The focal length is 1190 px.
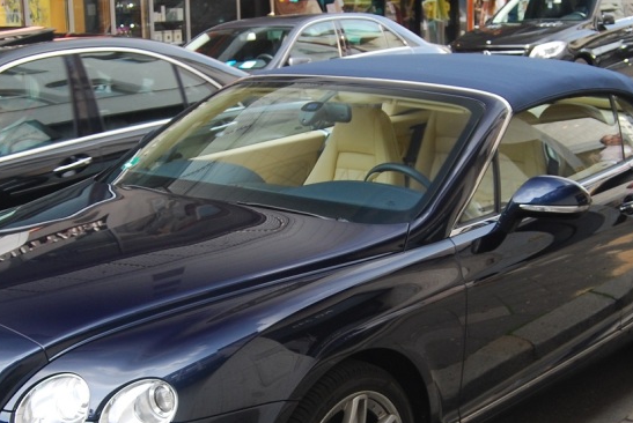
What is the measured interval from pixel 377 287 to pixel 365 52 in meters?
9.25

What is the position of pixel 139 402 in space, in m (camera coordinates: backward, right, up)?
(-3.07, -0.46, -0.50)

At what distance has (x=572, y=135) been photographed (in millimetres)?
4914

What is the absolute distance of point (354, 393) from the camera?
3.49m

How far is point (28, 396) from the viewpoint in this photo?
312 cm

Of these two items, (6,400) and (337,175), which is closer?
(6,400)

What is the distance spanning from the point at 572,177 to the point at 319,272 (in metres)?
1.59

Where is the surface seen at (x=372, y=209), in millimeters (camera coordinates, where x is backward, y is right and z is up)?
(-4054, 188, 5)

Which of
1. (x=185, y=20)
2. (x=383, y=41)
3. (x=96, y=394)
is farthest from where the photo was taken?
(x=185, y=20)

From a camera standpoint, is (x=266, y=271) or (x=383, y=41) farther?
(x=383, y=41)

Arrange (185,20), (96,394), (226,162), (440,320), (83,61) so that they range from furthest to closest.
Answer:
(185,20), (83,61), (226,162), (440,320), (96,394)

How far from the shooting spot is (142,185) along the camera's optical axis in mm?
4594

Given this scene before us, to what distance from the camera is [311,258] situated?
3672 mm

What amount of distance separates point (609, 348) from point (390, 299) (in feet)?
5.58

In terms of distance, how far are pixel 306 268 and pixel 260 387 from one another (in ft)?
1.68

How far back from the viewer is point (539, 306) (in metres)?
4.39

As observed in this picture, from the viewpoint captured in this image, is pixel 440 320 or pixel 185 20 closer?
pixel 440 320

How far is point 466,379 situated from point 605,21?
1360cm

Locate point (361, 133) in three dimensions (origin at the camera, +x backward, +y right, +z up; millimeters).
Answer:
(-4450, 166, 287)

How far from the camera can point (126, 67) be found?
260 inches

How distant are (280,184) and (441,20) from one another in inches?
865

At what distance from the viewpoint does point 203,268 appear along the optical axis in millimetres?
3568

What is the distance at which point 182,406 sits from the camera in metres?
3.07
